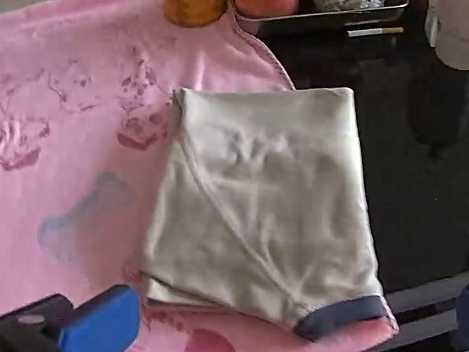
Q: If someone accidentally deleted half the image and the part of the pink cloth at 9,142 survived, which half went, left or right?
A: right
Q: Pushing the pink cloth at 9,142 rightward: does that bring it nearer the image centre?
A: yes
